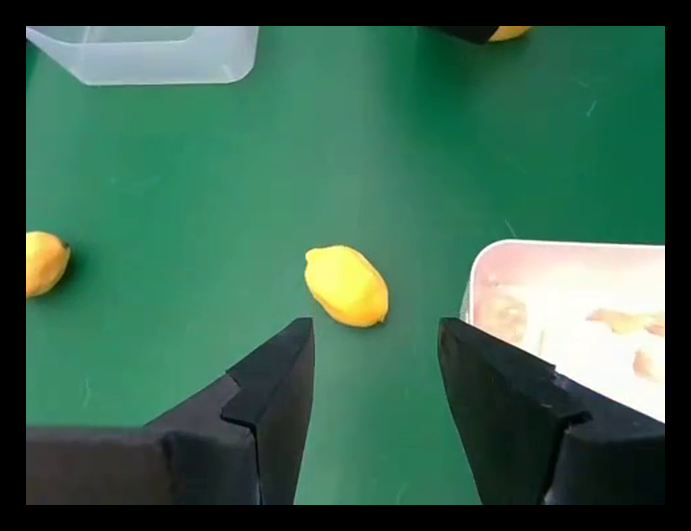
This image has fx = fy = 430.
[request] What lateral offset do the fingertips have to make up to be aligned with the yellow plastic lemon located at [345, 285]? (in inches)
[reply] left 0.2 inches
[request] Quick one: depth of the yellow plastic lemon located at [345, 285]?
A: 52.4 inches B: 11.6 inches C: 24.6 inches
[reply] B: 11.6 inches
